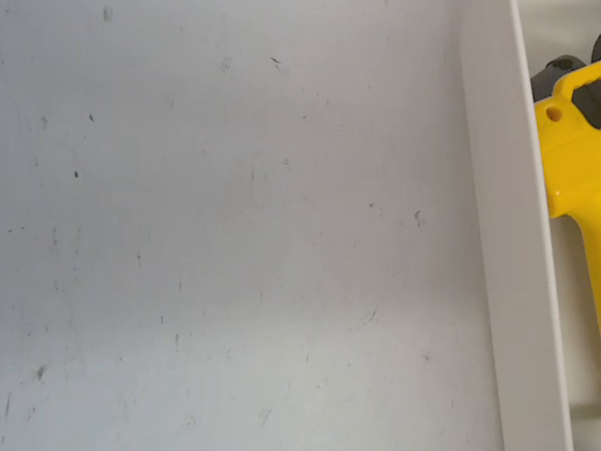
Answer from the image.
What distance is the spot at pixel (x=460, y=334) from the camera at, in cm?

21.4 cm

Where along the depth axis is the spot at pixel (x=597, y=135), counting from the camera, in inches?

7.0 in

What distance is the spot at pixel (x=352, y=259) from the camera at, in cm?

21.7 cm

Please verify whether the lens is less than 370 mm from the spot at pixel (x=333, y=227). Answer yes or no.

yes

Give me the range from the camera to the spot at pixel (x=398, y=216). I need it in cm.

22.0 cm

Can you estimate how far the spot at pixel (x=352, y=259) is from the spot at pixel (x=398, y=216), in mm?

23 mm

